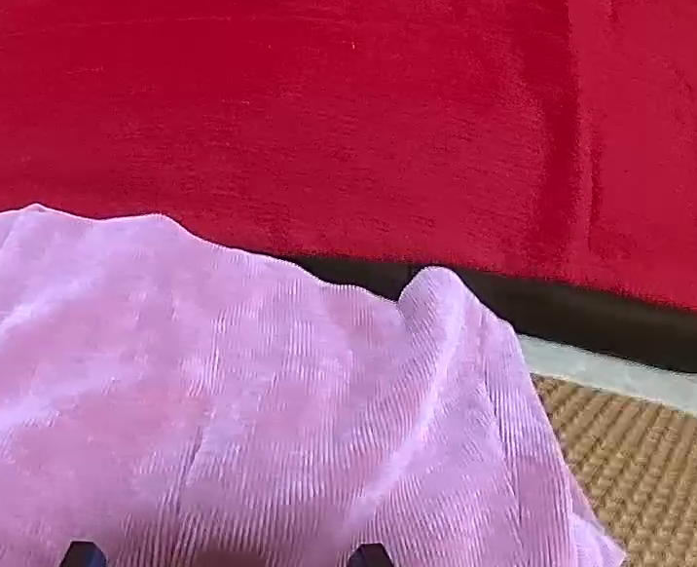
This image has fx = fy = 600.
lens-to-surface at column 639, row 238 distance (inches): 15
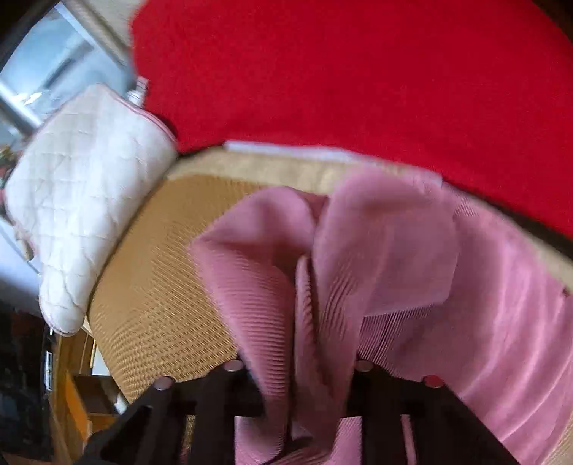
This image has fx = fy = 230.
lens-to-surface at column 130, row 147 distance (inches): 16
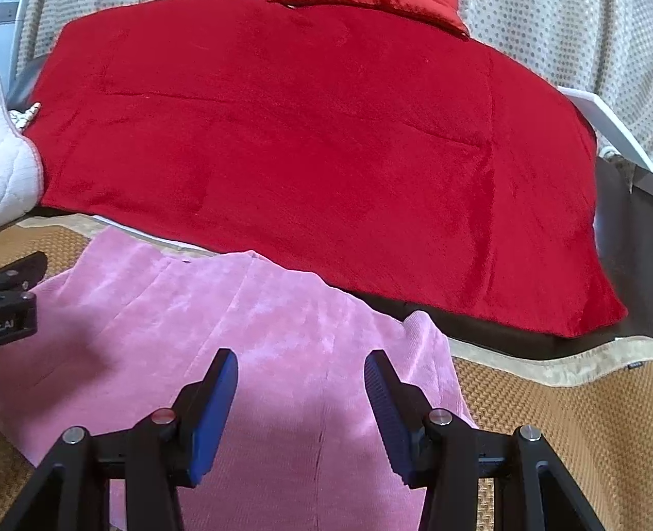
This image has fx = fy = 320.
lens-to-surface at column 505, row 119 distance (inches): 18
